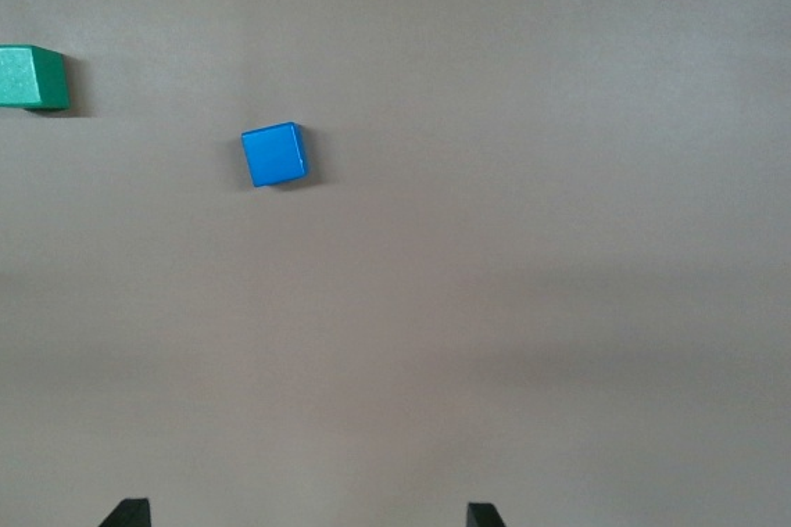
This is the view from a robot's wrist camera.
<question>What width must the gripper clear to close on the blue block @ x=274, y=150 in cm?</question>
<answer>5.3</answer>
